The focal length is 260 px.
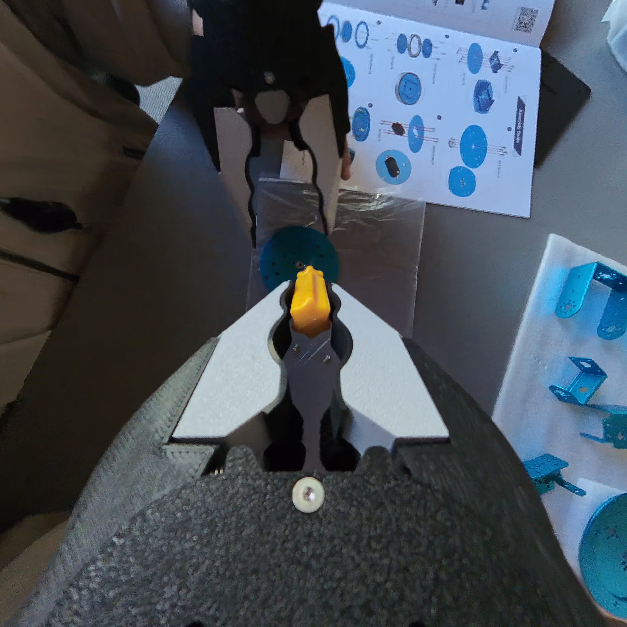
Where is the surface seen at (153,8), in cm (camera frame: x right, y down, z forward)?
(-12.8, -24.5, 21.1)

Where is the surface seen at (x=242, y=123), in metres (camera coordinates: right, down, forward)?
(-0.050, -0.133, 0.185)

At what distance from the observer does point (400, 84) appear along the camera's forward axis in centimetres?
29.5

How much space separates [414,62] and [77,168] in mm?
364

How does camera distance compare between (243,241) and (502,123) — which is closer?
(243,241)

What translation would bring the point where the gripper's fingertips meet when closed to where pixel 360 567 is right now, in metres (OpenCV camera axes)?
(0.008, 0.055, -0.111)

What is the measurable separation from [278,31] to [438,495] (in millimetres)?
238

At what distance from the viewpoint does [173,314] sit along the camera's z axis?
0.841 feet

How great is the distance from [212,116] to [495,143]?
0.310 m

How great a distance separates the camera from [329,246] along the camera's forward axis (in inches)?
10.73

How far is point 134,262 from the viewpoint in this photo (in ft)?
0.840

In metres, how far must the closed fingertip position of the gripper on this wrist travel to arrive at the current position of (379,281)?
0.146

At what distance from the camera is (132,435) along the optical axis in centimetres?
6.4

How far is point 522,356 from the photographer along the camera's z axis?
0.934ft

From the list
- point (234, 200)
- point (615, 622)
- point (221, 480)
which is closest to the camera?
point (221, 480)

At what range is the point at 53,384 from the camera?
0.789ft

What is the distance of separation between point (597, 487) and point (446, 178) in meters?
0.360

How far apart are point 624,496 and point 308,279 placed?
391 millimetres

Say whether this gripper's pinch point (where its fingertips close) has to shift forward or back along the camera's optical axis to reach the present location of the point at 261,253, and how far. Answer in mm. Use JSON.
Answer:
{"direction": "forward", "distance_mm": 113}

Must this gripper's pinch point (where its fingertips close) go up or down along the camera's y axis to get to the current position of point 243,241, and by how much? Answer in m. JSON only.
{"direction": "up", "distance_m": 0.058}

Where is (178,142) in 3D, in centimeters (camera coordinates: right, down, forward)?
(-13.8, -17.4, 26.9)

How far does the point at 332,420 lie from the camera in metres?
0.262

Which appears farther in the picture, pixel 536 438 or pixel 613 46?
pixel 613 46

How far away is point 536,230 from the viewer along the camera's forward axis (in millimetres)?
301

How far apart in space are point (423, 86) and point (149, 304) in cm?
37.9

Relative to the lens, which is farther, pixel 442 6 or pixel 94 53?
pixel 442 6

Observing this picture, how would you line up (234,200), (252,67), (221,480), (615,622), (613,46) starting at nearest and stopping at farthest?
1. (221,480)
2. (252,67)
3. (234,200)
4. (615,622)
5. (613,46)
